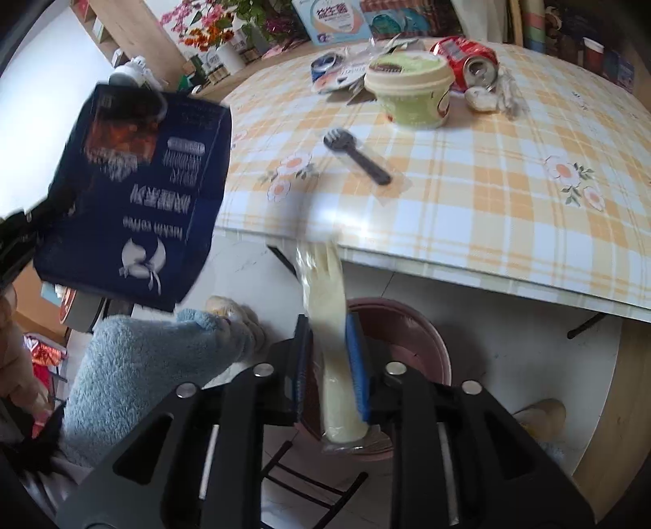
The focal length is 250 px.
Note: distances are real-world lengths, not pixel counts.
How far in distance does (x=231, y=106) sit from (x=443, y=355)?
64.7 centimetres

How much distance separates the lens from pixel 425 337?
1.239 ft

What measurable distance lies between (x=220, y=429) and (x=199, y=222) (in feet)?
0.466

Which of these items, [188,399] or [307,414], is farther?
[307,414]

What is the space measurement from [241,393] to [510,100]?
1.055 ft

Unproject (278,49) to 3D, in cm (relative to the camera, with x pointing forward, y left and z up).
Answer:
(86.6, 23.0, 100.9)

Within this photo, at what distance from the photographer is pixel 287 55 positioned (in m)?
0.777

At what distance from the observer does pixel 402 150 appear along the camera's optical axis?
0.204 metres

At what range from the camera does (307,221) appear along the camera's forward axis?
8.31 inches

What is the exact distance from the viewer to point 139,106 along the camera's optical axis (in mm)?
109

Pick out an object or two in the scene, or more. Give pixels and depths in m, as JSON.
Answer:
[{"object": "maroon bin", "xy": [427, 329], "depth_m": 0.339}]

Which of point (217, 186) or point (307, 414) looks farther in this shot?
point (307, 414)

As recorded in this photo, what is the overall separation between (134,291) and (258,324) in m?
0.665

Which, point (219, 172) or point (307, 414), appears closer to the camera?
point (219, 172)

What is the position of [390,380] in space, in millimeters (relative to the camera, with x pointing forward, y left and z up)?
(73, -21, -39)

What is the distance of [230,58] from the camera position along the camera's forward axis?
0.926 meters

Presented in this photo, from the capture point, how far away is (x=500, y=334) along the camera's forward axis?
0.492m

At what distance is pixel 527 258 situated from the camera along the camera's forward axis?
0.128 m
